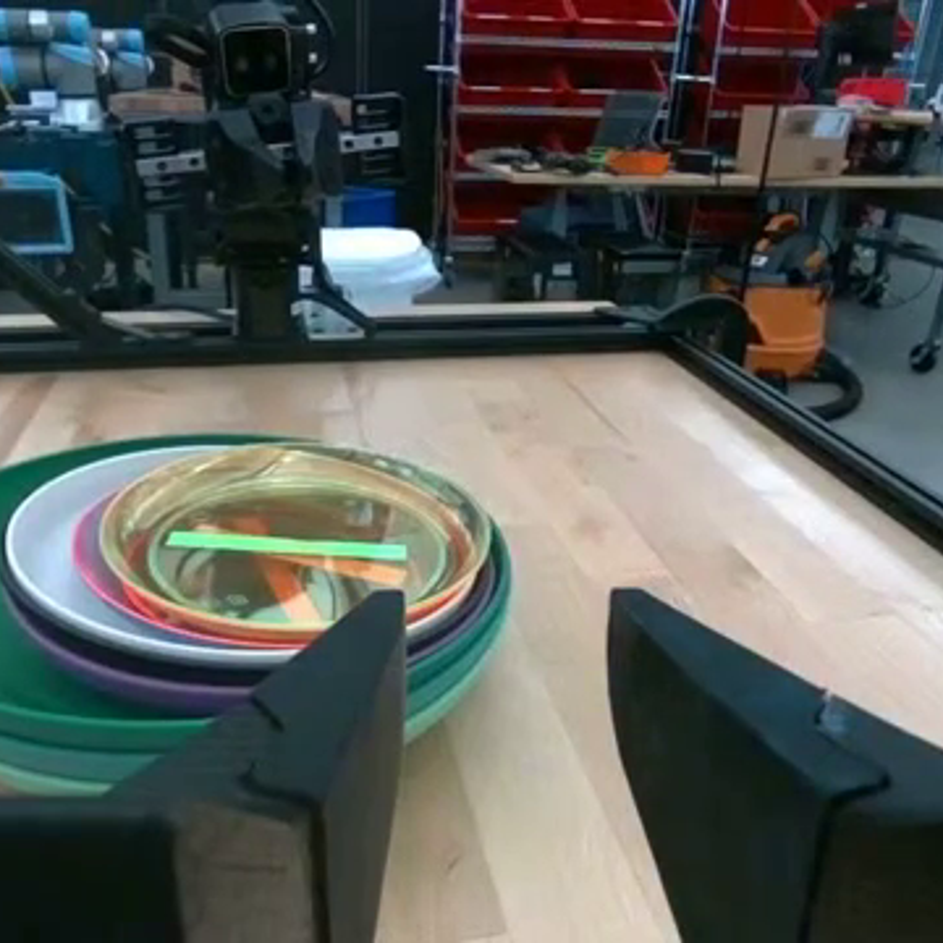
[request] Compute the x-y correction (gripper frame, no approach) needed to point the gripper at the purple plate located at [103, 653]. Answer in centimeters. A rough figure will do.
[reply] To center the purple plate located at [103, 653] on the tool axis, the gripper moves 10 centimeters left and 8 centimeters down.
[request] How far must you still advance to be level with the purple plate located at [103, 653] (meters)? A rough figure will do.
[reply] Approx. 0.11 meters.
